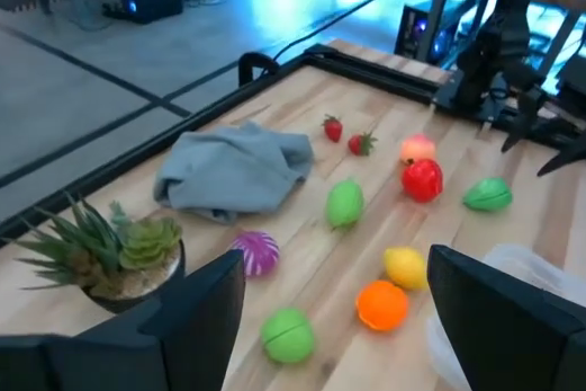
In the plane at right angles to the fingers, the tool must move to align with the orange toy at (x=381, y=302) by seventy millimetres to the right and one hundred sixty-nine millimetres down.
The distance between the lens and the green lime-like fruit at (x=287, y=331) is three hundred thirty-nine millimetres.
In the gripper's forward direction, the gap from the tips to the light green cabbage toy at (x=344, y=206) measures three hundred thirty-six millimetres.
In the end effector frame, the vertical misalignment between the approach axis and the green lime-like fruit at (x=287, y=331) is one hundred seventy-six millimetres down.
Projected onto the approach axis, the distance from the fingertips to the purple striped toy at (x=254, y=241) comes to two hundred seventy-one millimetres.
